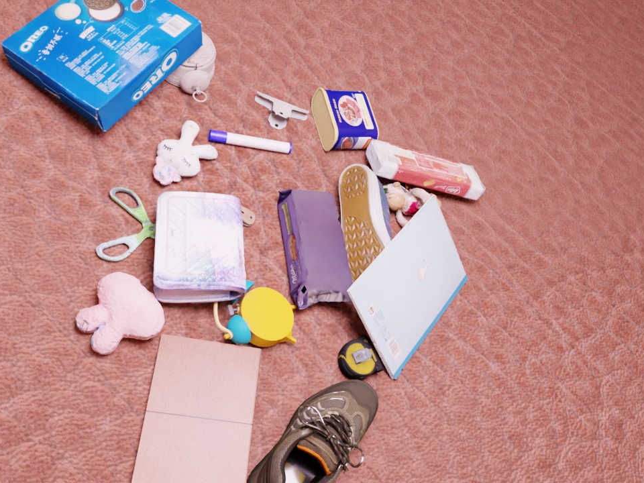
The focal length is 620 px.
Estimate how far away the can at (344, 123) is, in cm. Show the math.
Edge pixels: (313, 119), (376, 119)
Real size ~ 11.3 cm
Size in the image = 376 - 313 = 63 px
Distance from the camera = focal length * real size / size in the image = 620 * 11.3 / 63 = 111.2 cm
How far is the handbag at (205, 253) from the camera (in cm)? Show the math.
Edge pixels: (199, 192), (199, 303)
Real size ~ 15.9 cm
Size in the image = 303 - 192 = 111 px
Distance from the camera = focal length * real size / size in the image = 620 * 15.9 / 111 = 88.8 cm
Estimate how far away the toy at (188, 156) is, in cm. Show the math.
Edge pixels: (161, 184), (210, 144)
Real size ~ 10.1 cm
Size in the image = sqrt((210 - 161)**2 + (184 - 144)**2) = 63 px
Distance from the camera = focal length * real size / size in the image = 620 * 10.1 / 63 = 99.4 cm
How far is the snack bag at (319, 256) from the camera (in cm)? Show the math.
Edge pixels: (305, 190), (324, 302)
Real size ~ 17.9 cm
Size in the image = sqrt((324 - 305)**2 + (302 - 190)**2) = 114 px
Distance from the camera = focal length * real size / size in the image = 620 * 17.9 / 114 = 97.4 cm
